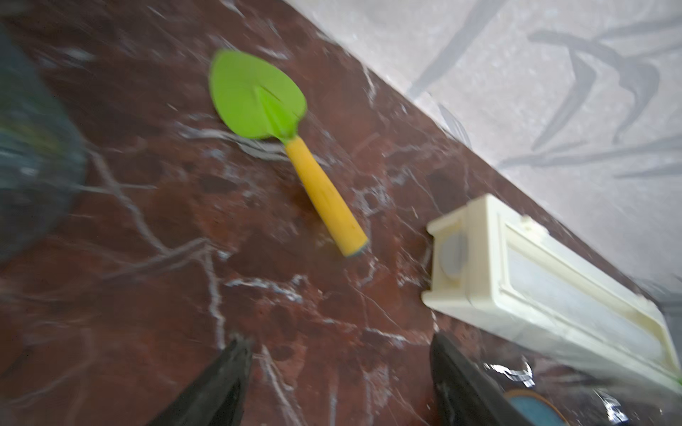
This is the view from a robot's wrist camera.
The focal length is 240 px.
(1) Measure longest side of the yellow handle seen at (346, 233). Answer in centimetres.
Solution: 10.1 centimetres
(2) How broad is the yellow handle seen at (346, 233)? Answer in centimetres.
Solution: 2.2 centimetres
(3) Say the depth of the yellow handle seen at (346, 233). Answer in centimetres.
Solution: 19.5 centimetres
